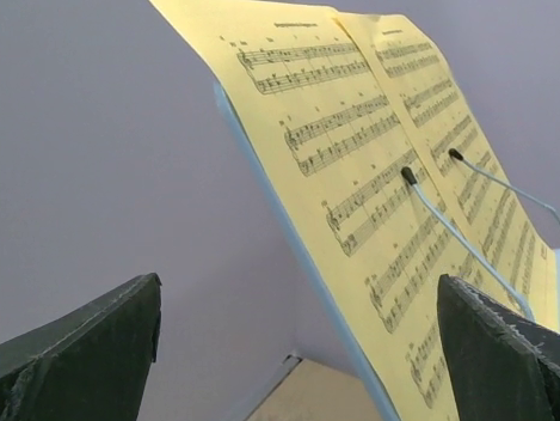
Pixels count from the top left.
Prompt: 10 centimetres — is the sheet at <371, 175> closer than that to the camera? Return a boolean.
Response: False

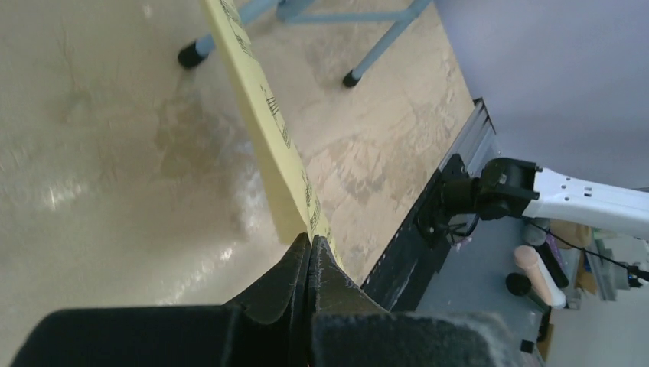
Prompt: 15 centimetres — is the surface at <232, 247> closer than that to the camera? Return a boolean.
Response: False

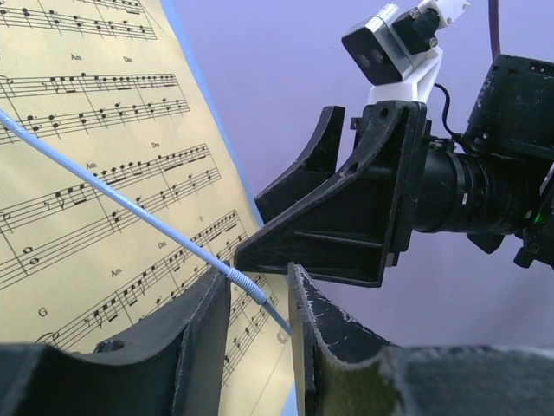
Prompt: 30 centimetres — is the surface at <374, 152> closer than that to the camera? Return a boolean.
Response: True

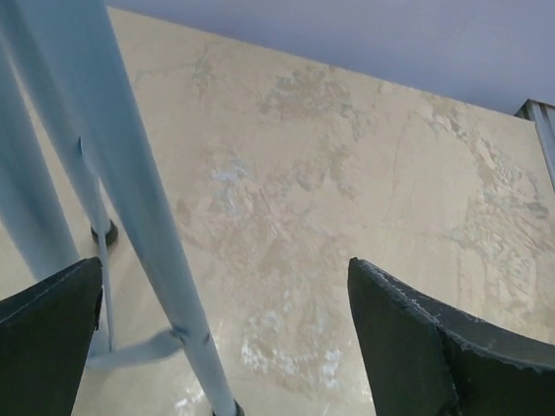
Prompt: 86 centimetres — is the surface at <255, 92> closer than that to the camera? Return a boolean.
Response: True

